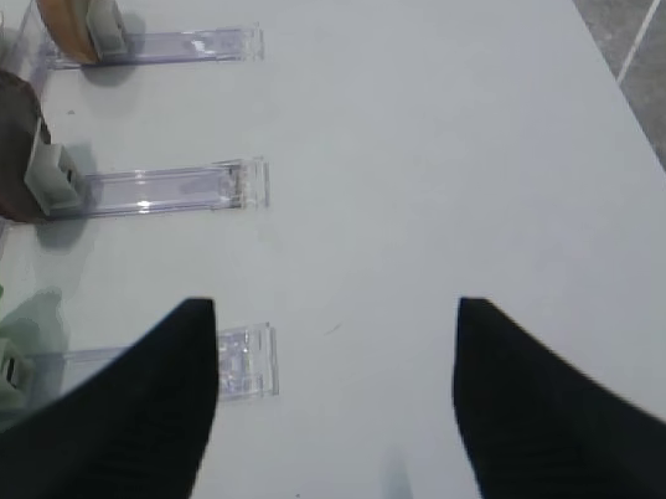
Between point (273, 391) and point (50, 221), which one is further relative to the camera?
point (50, 221)

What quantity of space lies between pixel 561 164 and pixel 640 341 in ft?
0.432

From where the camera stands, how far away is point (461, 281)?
0.371m

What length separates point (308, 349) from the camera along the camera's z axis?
1.141 feet

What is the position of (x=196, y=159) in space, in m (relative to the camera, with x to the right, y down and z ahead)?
(-0.096, -0.063, 0.422)

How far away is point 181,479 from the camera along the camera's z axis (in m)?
0.100

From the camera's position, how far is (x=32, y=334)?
1.161 feet

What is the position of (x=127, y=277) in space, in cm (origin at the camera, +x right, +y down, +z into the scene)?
(-12.5, 1.7, 37.3)

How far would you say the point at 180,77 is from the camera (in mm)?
465

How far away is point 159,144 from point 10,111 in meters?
0.104

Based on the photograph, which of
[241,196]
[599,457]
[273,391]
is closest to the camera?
[599,457]

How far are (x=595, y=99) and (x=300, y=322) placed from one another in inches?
11.13

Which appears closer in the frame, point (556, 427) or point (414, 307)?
point (556, 427)

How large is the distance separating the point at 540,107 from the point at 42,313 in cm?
36.5

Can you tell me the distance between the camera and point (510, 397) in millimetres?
92

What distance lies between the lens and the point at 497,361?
0.096m

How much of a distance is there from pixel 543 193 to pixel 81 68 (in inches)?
14.17

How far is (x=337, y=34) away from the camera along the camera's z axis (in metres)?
0.493

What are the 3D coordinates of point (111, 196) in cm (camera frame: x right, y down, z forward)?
(-14.8, -3.5, 40.5)

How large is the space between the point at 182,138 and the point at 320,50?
0.137 metres

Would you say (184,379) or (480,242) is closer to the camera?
(184,379)

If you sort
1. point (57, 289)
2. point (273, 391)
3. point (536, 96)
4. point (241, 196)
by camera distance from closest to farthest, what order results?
1. point (273, 391)
2. point (57, 289)
3. point (241, 196)
4. point (536, 96)

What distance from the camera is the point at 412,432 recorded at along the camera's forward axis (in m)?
0.323
